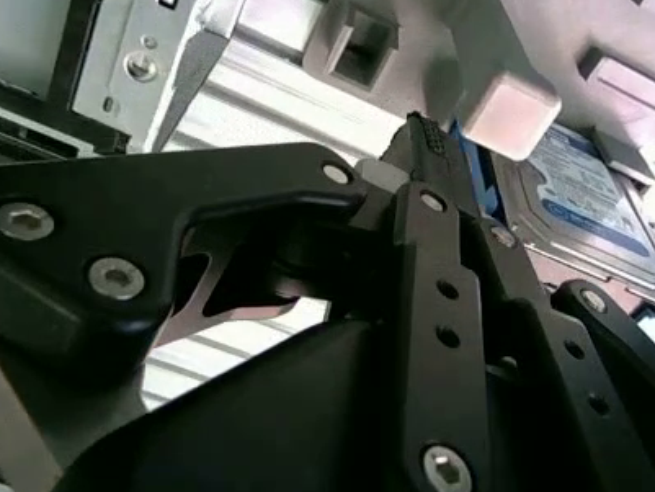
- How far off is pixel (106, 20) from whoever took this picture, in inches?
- Approx. 7.4 in
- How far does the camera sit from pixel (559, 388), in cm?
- Approx. 8.7 cm
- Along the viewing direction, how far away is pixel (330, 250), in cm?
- Approx. 11.5 cm
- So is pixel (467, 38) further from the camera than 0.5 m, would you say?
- No
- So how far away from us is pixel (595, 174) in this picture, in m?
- Approx. 0.325 m
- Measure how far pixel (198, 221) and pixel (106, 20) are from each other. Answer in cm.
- Approx. 12.2 cm
